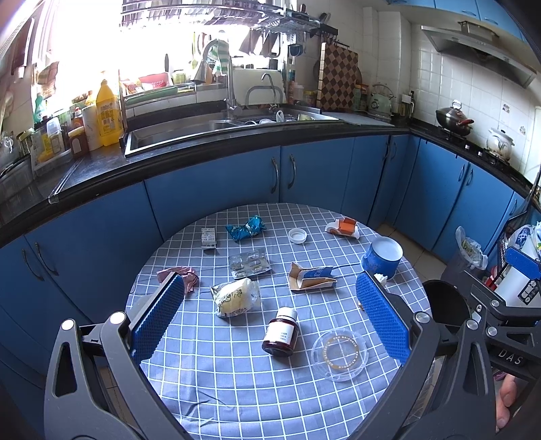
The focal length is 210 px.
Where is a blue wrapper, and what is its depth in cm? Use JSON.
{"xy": [246, 227], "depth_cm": 43.8}
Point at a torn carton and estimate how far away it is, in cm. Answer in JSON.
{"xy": [310, 277], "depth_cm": 36.1}
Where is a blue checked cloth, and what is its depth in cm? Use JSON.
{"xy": [237, 378], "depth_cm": 21.8}
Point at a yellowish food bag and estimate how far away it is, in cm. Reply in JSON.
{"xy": [235, 297], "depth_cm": 28.9}
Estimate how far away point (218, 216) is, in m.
0.511
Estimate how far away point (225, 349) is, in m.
0.253
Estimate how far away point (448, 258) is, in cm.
104.5
